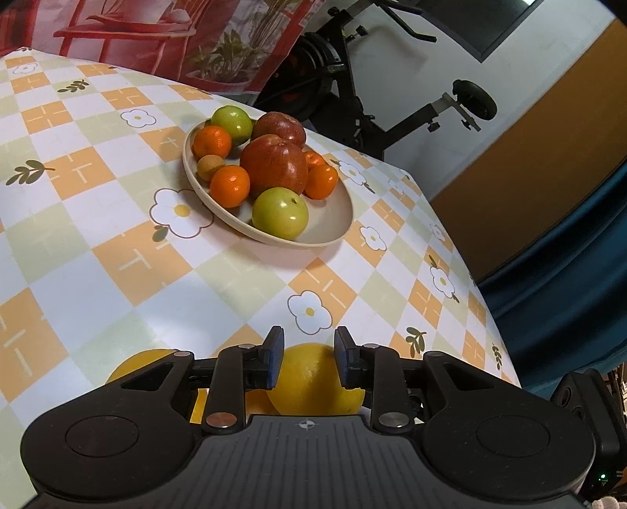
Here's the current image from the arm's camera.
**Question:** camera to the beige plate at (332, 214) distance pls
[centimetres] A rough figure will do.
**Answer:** 33

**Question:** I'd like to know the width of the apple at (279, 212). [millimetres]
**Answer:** 48

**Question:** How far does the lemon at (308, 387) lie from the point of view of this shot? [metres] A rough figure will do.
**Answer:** 0.14

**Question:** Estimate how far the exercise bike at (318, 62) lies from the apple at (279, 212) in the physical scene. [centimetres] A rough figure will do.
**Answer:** 119

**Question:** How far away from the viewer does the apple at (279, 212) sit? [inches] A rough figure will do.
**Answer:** 9

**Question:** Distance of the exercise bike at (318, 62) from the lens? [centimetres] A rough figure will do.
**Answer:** 106

